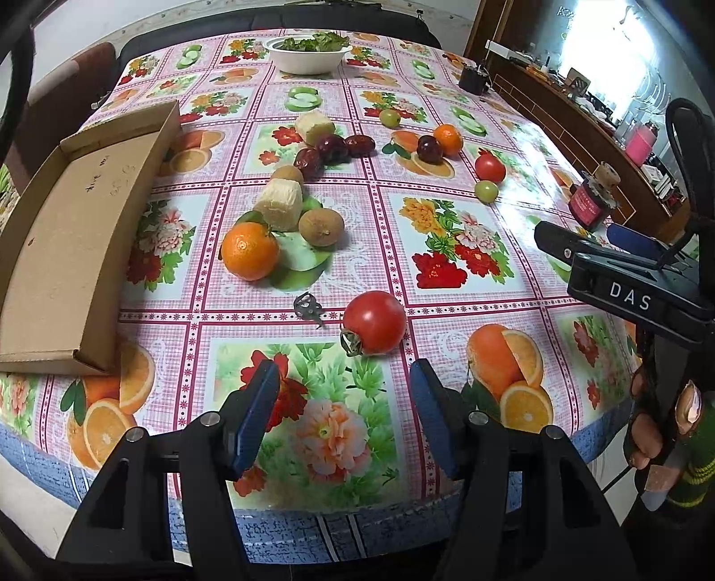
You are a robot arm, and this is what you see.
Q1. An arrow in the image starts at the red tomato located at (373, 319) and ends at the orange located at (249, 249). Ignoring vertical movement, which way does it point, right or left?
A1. left

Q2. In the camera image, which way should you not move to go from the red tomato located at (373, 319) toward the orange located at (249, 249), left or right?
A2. right

